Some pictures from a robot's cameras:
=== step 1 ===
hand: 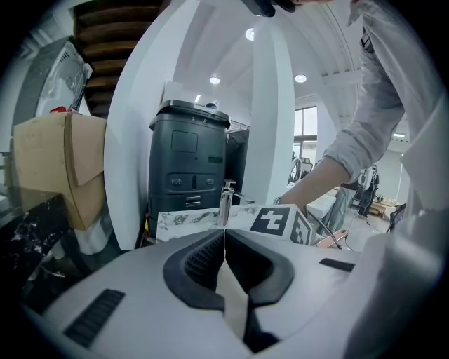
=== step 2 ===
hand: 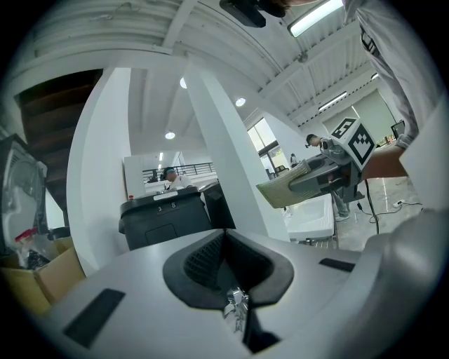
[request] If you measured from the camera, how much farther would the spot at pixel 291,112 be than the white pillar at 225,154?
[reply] 235 cm.
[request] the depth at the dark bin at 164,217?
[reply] 54 cm.
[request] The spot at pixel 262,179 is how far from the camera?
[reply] 64 cm.
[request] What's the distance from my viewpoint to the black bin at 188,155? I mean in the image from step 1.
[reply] 64 cm.
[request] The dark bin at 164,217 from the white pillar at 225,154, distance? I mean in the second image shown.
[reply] 52 cm.
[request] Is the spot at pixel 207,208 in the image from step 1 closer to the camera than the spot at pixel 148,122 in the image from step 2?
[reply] Yes.
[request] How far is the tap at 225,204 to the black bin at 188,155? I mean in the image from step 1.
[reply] 43 cm.
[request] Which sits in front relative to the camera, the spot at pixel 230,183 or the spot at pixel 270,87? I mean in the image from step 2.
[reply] The spot at pixel 230,183.
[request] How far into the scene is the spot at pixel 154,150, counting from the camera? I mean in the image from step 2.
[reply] 393 cm.
